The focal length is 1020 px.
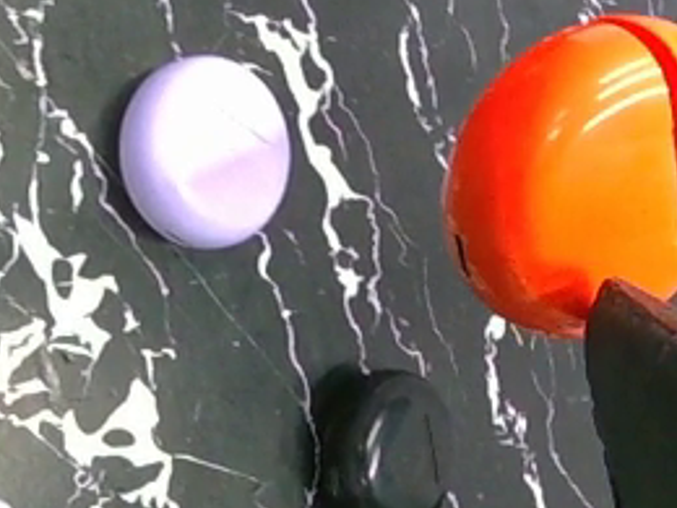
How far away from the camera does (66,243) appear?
0.244 metres

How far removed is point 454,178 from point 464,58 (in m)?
0.225

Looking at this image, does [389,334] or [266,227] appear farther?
[389,334]

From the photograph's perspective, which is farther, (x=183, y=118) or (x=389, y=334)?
(x=389, y=334)

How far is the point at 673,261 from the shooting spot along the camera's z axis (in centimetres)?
15.3

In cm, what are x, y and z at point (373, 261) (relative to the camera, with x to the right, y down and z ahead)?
(1.1, 0.2, 32.6)

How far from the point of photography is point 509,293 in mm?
148

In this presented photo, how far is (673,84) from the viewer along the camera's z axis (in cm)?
14.4

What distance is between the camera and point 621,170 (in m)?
0.142

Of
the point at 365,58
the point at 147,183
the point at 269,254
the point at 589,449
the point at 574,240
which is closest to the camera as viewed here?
the point at 574,240

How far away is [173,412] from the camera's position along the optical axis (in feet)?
0.874

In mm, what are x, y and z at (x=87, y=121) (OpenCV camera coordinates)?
(-62, -33, 248)

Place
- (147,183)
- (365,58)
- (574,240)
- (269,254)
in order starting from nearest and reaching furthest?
1. (574,240)
2. (147,183)
3. (269,254)
4. (365,58)

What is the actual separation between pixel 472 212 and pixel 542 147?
14 millimetres

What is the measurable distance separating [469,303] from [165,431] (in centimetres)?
13.6

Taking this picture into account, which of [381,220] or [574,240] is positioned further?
[381,220]

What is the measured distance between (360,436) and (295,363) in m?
0.028

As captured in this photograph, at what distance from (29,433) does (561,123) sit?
15.2 cm

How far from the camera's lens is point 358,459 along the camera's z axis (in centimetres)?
29.5

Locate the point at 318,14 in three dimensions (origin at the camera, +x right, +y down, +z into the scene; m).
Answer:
(-0.006, -0.074, 0.310)

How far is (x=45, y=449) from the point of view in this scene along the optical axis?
239mm

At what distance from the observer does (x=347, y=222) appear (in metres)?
0.318
